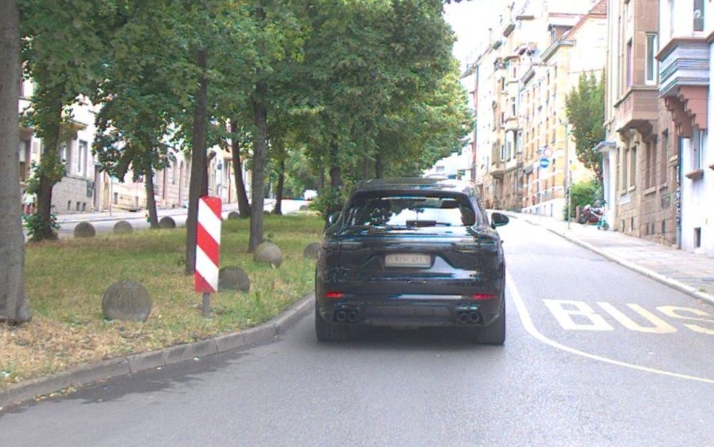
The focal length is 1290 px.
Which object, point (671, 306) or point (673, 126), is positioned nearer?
point (671, 306)

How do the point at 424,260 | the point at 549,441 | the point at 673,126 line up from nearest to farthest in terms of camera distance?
1. the point at 549,441
2. the point at 424,260
3. the point at 673,126

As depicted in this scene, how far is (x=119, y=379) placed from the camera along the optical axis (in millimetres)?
10659

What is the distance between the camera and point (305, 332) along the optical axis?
1440cm

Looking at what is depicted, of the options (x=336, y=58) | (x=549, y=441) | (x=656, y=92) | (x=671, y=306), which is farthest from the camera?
(x=656, y=92)

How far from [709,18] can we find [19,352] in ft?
87.7

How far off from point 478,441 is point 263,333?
573 centimetres

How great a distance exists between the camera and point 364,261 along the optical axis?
12.2m

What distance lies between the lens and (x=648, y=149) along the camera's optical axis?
149ft

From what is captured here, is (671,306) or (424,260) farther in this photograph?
(671,306)

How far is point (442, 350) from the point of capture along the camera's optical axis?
12787 millimetres

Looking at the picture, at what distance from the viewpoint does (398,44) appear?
24.1 meters

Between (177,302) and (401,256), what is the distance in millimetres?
3619

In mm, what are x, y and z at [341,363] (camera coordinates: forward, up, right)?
(11798, -1219, -140)

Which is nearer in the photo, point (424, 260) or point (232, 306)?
point (424, 260)

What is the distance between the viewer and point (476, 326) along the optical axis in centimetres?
1259

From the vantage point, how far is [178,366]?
11.5 meters

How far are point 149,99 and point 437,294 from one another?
1270cm

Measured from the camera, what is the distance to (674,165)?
3927 cm

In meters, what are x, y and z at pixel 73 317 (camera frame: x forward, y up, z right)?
(12.36, -0.85, -2.71)

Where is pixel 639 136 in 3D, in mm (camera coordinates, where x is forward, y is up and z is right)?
(47220, 3050, 10448)

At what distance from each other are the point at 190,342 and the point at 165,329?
0.46 meters

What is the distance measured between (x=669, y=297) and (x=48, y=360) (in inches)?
486
